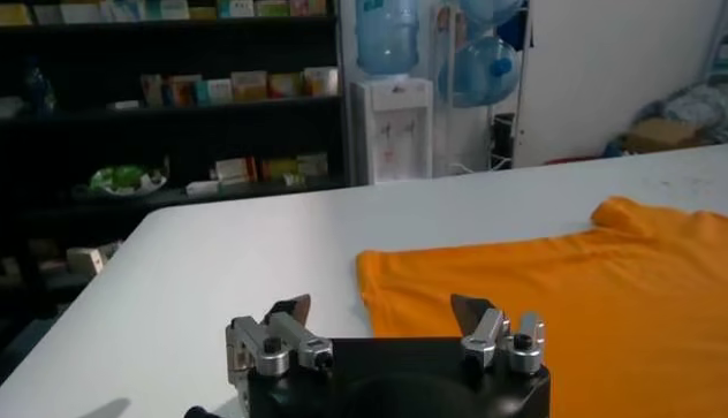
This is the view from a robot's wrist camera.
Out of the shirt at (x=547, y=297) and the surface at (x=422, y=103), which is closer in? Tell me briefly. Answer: The closer one is the shirt at (x=547, y=297).
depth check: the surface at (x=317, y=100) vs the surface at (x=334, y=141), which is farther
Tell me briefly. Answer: The surface at (x=334, y=141), by depth.
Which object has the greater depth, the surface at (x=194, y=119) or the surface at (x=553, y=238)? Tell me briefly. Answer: The farther one is the surface at (x=194, y=119).
